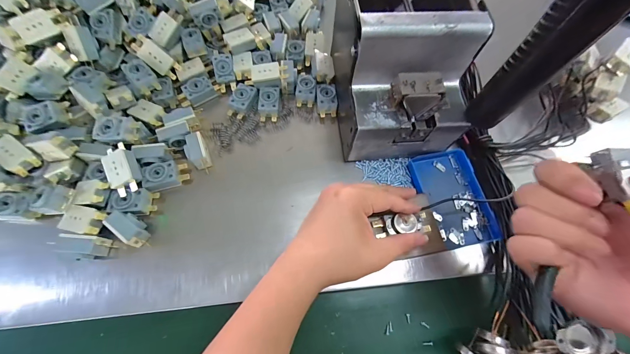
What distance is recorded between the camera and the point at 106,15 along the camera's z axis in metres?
0.344

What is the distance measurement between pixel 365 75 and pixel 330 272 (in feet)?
0.658

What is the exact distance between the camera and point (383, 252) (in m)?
0.249

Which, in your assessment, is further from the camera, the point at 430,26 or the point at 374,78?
the point at 374,78

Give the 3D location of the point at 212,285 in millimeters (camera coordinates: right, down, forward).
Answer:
(-106, 113, 280)

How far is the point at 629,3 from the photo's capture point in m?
0.146

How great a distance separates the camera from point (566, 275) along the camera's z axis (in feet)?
0.609

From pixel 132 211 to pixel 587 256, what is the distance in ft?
1.258

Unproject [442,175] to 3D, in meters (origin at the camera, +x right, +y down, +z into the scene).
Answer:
(0.159, -0.002, 0.338)

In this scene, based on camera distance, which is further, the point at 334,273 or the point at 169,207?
the point at 169,207

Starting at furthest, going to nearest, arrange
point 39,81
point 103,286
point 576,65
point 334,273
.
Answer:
point 576,65 > point 39,81 > point 103,286 > point 334,273

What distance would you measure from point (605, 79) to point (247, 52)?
1.543ft

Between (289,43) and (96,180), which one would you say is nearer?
(96,180)

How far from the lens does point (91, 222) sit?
278 mm

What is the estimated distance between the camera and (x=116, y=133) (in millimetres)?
297

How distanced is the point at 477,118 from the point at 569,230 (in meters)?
0.130

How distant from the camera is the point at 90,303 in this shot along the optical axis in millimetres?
268

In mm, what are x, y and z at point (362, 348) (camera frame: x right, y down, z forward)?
(50, 180, 284)

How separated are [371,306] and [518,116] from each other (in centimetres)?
36.9

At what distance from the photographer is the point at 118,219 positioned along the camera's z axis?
0.278 m

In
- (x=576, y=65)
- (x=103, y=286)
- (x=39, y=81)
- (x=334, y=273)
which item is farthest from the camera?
(x=576, y=65)

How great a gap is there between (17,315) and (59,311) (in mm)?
43

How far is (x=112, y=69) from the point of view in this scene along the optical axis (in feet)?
1.167
